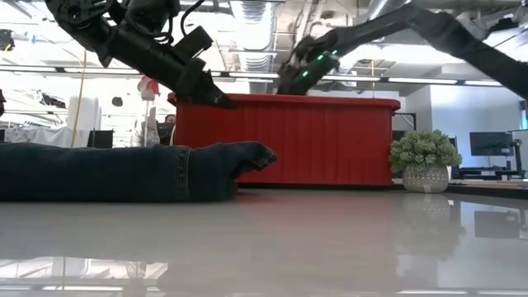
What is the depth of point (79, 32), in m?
0.383
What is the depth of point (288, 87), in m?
0.687
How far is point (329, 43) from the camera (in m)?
0.692
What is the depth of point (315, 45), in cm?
72.7
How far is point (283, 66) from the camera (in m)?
0.756
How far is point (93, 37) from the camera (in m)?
0.398
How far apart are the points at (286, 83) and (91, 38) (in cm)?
42.7
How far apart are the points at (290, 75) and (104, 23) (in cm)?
47.5
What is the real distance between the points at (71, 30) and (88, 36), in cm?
2.1
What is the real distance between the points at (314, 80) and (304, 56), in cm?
8.4
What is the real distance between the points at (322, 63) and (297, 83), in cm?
8.5
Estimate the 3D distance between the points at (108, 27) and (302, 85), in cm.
47.9
